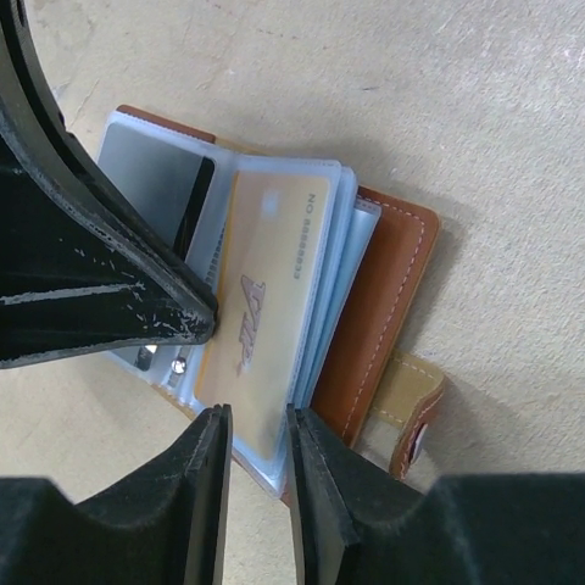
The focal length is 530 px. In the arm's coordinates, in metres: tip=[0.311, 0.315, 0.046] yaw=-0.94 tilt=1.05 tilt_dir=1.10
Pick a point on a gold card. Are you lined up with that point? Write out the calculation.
Gold card: at (279, 201)
Going straight down, the gripper lands at: (284, 390)
Error right in the picture: about -0.002 m
Error up in the picture: about 0.057 m
Picture right, in the arm's axes = (cos(yaw), sin(yaw)) = (cos(-0.94), sin(-0.94)) = (0.590, -0.808)
Picture up, in the arm's axes = (-sin(yaw), cos(yaw)) = (0.808, 0.590)
Move = error right * picture right + error up * picture up = -0.002 * (0.590, -0.808) + 0.057 * (0.808, 0.590) = (0.045, 0.035) m
Goal = tip + move = (0.311, 0.315) + (0.045, 0.035) = (0.356, 0.350) m
Distance to move = sqrt(0.045^2 + 0.035^2) = 0.057 m
Lined up (within 0.02 m)? 0.057 >= 0.02, so no
